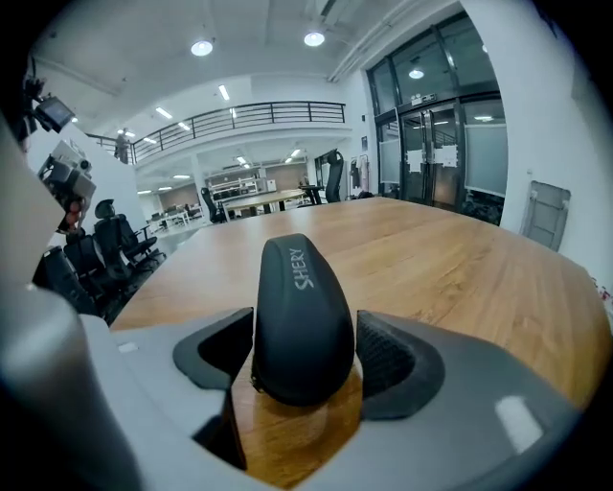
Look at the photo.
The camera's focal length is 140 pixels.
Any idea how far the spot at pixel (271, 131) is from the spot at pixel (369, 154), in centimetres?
About 294.7 centimetres
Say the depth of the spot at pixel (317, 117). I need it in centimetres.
About 380.4 centimetres
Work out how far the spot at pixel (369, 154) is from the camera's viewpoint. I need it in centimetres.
About 361.4 centimetres
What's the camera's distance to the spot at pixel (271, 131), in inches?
About 144.4 inches
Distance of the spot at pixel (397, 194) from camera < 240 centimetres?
No
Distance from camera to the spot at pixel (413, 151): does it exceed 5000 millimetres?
No
